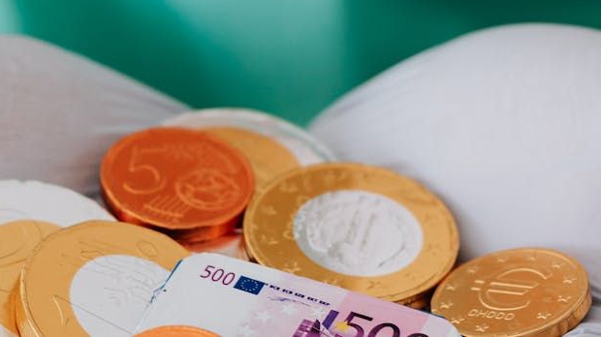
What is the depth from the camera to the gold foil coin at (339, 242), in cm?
56.5
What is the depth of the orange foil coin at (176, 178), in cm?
57.2
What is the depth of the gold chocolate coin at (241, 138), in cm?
59.9
